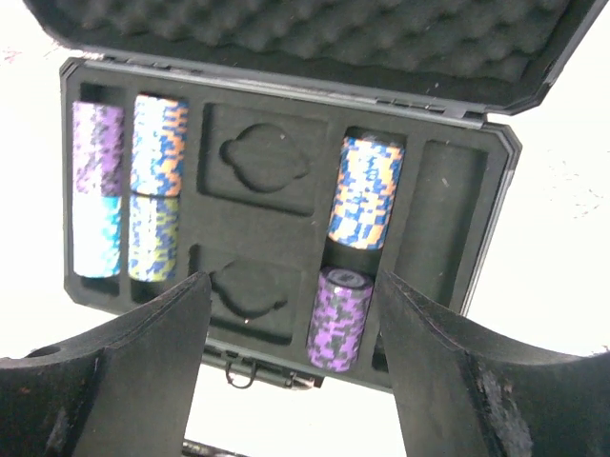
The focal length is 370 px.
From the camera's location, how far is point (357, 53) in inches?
9.12

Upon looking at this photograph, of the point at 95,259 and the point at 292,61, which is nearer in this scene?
the point at 292,61

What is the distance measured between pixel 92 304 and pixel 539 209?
1.247 ft

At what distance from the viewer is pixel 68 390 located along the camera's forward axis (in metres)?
0.06

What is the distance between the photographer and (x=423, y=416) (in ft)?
0.29

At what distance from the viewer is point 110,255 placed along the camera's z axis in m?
0.30

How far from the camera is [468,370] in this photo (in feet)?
0.21

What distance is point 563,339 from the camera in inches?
11.85

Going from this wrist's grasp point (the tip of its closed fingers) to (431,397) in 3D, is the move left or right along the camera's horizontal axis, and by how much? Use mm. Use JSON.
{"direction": "right", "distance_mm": 33}

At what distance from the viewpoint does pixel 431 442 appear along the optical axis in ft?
0.28

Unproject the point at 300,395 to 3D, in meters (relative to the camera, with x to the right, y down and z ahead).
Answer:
(-0.007, 0.163, 0.368)

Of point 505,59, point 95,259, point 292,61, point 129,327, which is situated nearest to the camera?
point 129,327

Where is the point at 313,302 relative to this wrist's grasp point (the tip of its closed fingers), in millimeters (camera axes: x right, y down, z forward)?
(10, 34, 131)

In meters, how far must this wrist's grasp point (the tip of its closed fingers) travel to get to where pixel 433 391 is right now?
0.08

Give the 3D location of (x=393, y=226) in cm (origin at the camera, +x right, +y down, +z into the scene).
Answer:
(5.8, -0.4, 25.4)

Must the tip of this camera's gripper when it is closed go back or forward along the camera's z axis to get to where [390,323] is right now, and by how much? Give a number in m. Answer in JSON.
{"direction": "back", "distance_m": 0.024}

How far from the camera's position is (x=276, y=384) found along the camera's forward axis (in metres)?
0.34

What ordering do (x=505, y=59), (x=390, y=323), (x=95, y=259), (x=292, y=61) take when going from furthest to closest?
(x=95, y=259) → (x=292, y=61) → (x=505, y=59) → (x=390, y=323)

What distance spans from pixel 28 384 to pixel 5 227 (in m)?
0.45

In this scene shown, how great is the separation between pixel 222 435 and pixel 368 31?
1.338ft

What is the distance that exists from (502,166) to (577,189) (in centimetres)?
8.6

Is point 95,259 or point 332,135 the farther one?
point 95,259

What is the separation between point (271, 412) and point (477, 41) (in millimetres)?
366

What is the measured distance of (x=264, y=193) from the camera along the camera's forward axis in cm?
28.1

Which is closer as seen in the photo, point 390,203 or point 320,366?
point 390,203

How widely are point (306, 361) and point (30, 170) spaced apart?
0.33 metres

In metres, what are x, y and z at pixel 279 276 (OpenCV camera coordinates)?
(-0.022, 0.036, 0.295)
